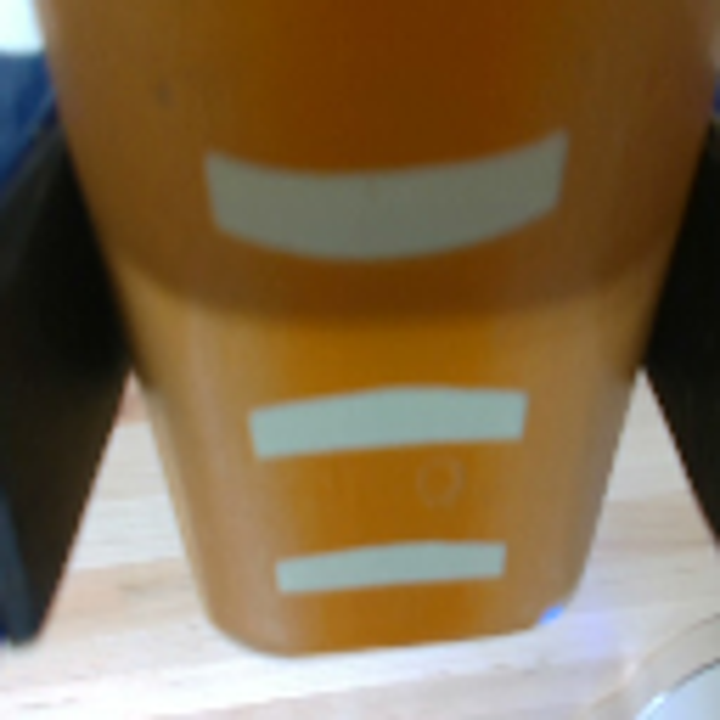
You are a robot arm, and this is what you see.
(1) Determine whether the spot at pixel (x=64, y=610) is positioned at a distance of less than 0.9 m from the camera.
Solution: yes
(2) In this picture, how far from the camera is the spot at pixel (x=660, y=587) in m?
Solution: 0.416
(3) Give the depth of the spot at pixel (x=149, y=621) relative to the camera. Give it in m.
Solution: 0.411
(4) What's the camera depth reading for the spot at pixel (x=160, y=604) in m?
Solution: 0.407
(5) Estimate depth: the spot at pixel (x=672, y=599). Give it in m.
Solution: 0.421
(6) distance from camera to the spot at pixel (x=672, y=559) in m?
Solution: 0.407
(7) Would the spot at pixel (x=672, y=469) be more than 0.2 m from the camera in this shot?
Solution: yes
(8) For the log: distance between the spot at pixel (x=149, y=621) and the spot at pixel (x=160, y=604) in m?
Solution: 0.012
